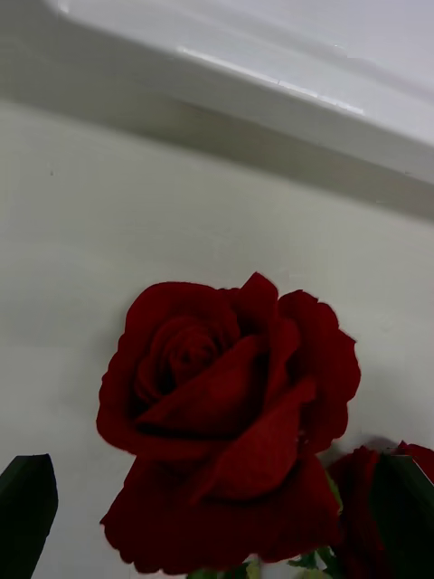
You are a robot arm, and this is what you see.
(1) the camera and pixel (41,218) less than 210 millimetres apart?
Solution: yes
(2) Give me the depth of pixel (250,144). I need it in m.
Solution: ~0.15 metres
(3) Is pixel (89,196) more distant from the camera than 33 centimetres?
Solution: no
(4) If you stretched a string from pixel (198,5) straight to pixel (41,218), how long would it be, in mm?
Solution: ~97 millimetres
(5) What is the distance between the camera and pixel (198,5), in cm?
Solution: ~13 centimetres
